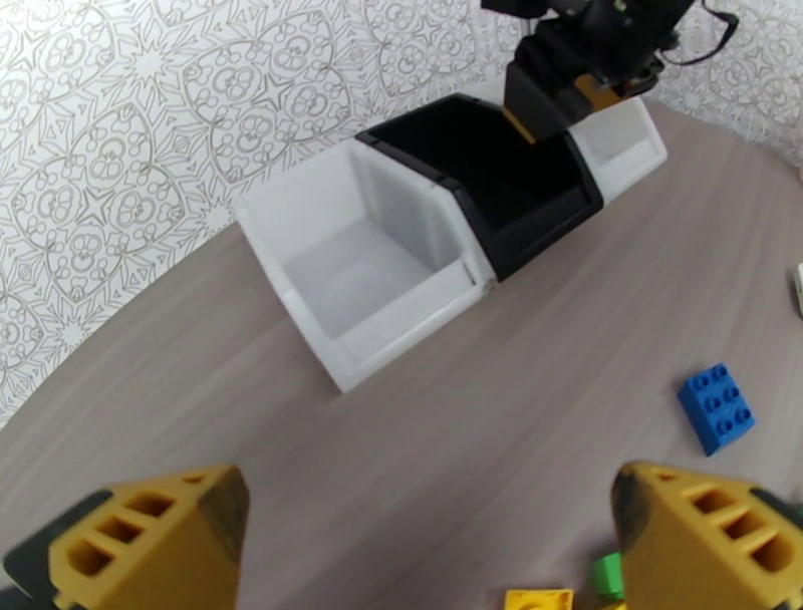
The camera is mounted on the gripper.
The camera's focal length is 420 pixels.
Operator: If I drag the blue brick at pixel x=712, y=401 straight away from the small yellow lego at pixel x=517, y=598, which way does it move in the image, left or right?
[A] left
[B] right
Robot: B
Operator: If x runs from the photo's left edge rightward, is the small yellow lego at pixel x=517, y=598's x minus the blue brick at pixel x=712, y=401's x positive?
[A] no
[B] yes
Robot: A
